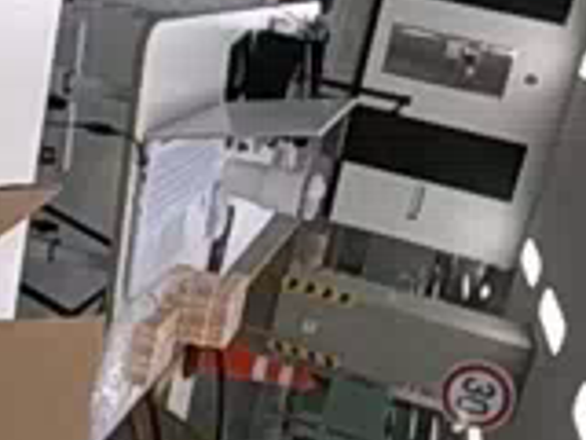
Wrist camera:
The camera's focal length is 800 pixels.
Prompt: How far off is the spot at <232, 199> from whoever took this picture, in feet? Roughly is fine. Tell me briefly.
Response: Relative to the camera, the spot at <232, 199> sits at a depth of 5 ft.

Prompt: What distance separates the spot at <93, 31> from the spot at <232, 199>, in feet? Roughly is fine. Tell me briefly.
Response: Taking depth into account, the spot at <93, 31> and the spot at <232, 199> are 3 ft apart.

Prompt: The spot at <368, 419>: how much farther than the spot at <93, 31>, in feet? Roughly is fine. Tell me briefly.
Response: Measured from the camera, the spot at <368, 419> sits behind the spot at <93, 31> by 32 ft.

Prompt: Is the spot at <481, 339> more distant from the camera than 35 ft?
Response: no

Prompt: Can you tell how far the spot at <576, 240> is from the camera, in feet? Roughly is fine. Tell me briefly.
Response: Seen from the camera, the spot at <576, 240> lies at a depth of 25 ft.

